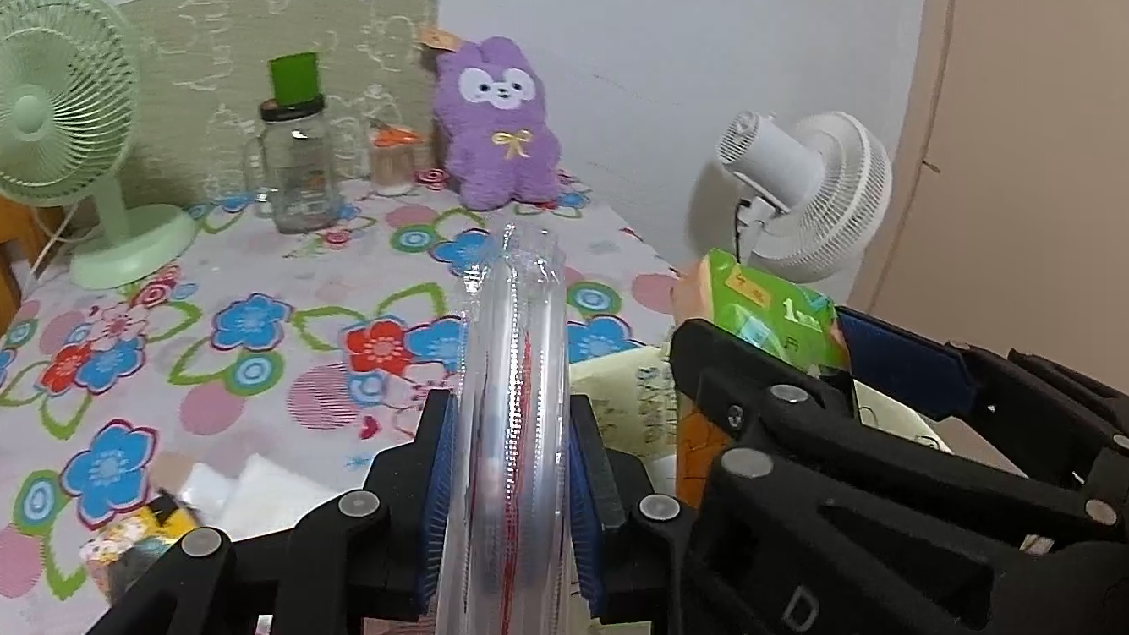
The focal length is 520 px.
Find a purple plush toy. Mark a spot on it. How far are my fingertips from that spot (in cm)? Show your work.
Where the fingertips would meet: pixel (501, 407), depth: about 13.1 cm
Purple plush toy: pixel (498, 128), depth: about 56.7 cm
Ahead = object depth - fingertip depth = 56.7 - 13.1 = 43.6 cm
Right of the fingertips: about -0.5 cm
Down from the fingertips: about -19.4 cm
Straight-line distance = sqrt(ahead^2 + right^2 + down^2) = sqrt(43.6^2 + (-0.5)^2 + (-19.4)^2) = 47.7 cm
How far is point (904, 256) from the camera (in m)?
0.965
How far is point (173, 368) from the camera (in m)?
0.350
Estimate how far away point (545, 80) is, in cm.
68.6
